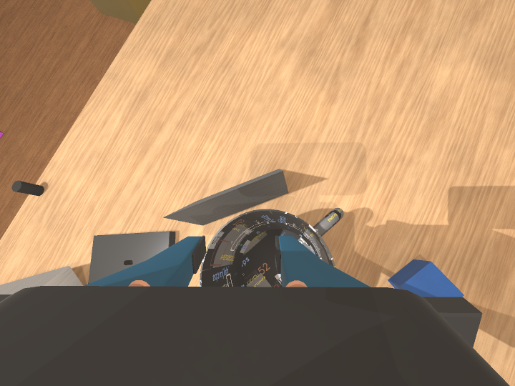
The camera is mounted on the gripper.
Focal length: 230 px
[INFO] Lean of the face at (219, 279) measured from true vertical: 4 deg
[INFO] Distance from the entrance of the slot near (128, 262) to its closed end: 1.0 cm
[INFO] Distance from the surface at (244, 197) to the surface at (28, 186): 31.9 cm
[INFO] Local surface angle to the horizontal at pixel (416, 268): 89 deg
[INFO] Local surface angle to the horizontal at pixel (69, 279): 90 deg
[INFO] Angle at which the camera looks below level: 73 deg
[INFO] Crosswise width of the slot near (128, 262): 0.6 cm
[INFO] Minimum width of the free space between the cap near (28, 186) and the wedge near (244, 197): 24.2 cm
